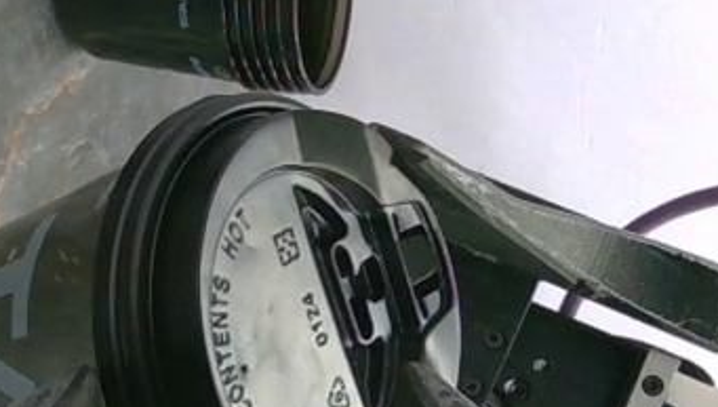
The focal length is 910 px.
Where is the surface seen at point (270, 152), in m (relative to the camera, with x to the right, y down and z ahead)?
(-0.016, -0.009, 0.164)

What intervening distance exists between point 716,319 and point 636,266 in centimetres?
2.7

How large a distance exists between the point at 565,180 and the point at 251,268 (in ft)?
1.902

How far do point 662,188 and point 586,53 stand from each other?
116 mm

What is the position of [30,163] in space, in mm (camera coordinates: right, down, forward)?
(-152, -19, 409)

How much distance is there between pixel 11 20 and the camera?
38.6 centimetres

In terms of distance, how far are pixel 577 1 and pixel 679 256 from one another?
1.432 feet

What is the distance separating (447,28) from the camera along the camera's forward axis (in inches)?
26.91

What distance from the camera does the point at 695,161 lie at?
2.235 ft

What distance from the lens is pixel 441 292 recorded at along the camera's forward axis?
7.84 inches

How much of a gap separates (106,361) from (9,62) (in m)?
0.279

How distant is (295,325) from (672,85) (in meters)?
0.552

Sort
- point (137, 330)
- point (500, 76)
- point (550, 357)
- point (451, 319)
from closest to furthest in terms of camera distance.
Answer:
point (137, 330) → point (451, 319) → point (550, 357) → point (500, 76)

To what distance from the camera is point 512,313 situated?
0.853 ft

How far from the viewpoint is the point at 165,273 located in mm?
150

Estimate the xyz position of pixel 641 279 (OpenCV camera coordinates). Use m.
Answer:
(0.071, 0.020, 0.241)

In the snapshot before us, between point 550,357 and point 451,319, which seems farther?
point 550,357

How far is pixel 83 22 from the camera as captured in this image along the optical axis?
412mm

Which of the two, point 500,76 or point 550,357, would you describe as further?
point 500,76

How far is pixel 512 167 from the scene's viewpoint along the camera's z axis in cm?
71.9

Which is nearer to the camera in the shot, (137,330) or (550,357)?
(137,330)

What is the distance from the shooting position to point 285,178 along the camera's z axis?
17.0 cm

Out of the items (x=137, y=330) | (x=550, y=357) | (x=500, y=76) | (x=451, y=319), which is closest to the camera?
(x=137, y=330)
